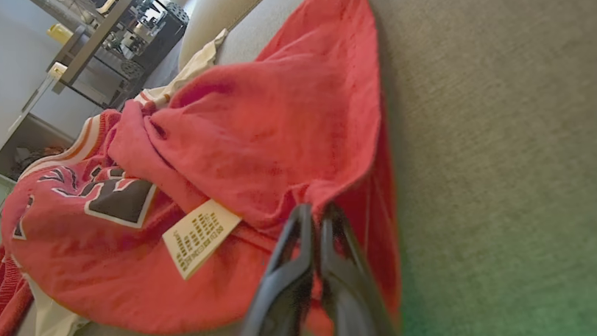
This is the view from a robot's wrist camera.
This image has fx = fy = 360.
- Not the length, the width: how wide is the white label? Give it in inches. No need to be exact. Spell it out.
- one inch
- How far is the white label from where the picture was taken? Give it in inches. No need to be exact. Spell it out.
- five inches
